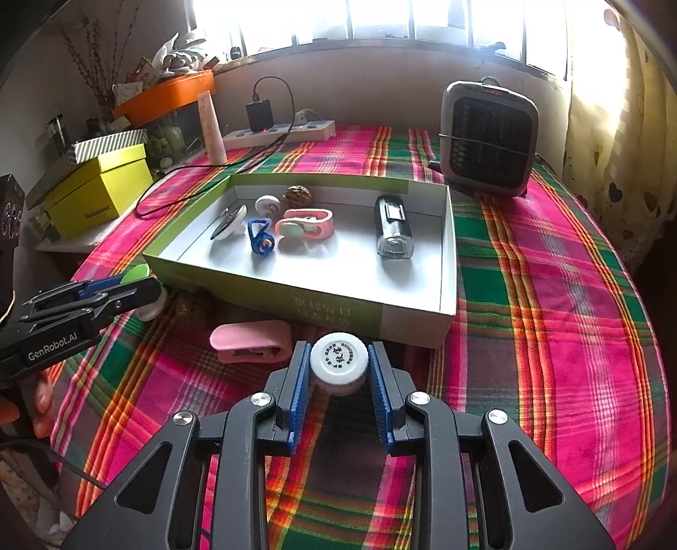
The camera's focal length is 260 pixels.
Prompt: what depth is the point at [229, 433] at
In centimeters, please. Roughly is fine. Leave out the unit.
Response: 6

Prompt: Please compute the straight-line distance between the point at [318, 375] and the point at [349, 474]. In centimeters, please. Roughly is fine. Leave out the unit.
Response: 6

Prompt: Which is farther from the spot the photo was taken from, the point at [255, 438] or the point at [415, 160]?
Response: point at [415, 160]

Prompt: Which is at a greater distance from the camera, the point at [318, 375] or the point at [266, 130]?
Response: point at [266, 130]

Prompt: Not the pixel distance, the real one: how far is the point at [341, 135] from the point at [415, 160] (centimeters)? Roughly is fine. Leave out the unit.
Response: 19

